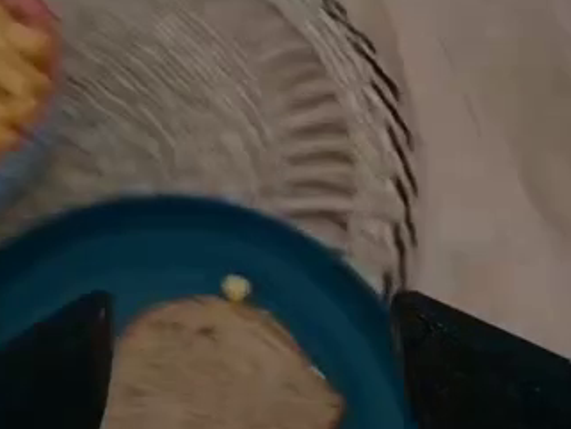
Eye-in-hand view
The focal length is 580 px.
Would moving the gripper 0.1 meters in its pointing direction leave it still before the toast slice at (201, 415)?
no
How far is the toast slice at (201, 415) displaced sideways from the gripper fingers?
left by 0.013 meters
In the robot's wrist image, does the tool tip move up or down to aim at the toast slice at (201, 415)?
down
